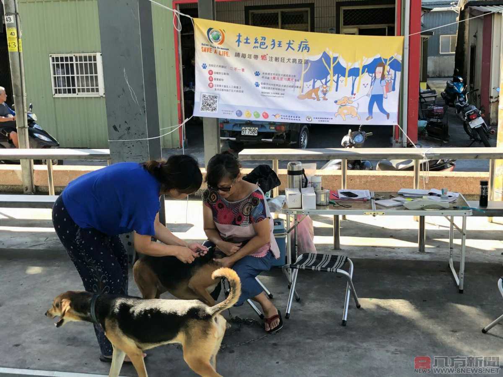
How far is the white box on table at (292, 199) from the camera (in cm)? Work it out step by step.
Endpoints: (293, 188), (293, 208)
Actual size ~ 17.1 cm
Apparent size = 208 - 188 = 20 px
Focal length ~ 540 px
Depth = focal length * actual size / apparent size = 540 * 17.1 / 20 = 461.7 cm
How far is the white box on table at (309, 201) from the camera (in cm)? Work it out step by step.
Endpoints: (308, 192), (308, 209)
Actual size ~ 14.3 cm
Apparent size = 209 - 192 = 17 px
Depth = focal length * actual size / apparent size = 540 * 14.3 / 17 = 454.2 cm
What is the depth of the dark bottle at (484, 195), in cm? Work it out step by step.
Endpoints: (484, 180), (483, 208)
Actual size ~ 25.0 cm
Apparent size = sqrt((484 - 483)**2 + (208 - 180)**2) = 28 px
Depth = focal length * actual size / apparent size = 540 * 25.0 / 28 = 482.1 cm
